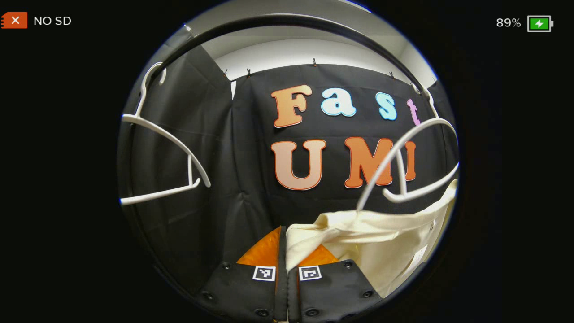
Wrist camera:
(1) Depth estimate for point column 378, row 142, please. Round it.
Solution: Approximately 66 centimeters.
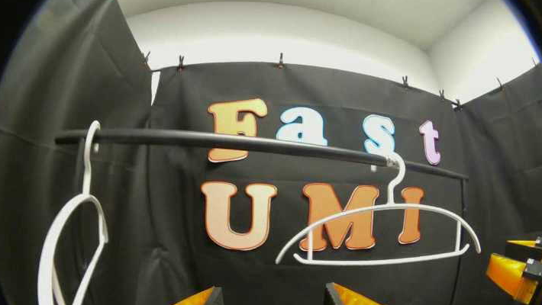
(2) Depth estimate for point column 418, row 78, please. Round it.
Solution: Approximately 184 centimeters.
